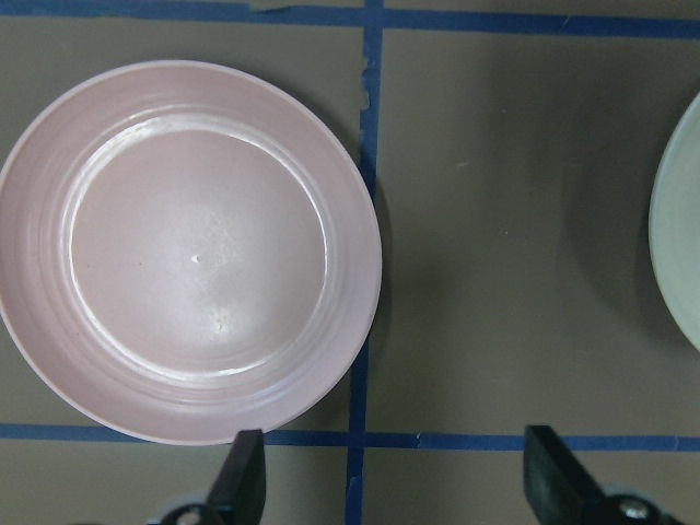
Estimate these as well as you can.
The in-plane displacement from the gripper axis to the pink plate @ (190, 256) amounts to 0.105 meters to the left and 0.047 meters up.
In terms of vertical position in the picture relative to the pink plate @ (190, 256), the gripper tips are further down.
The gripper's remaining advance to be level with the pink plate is 0.131 meters.
